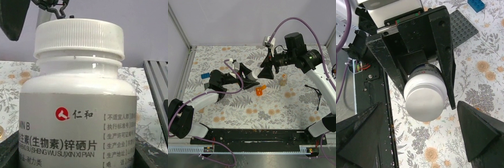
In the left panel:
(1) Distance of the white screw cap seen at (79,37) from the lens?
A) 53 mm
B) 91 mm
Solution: B
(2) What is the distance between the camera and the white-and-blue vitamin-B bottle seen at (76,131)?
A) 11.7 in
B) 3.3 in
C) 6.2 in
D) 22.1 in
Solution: B
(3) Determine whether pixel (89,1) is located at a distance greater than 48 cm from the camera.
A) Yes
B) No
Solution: A
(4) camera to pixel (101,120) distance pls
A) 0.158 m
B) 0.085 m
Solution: B
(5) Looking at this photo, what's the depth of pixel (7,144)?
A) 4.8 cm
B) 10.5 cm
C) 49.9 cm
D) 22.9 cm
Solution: B
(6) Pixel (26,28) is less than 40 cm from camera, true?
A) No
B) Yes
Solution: A
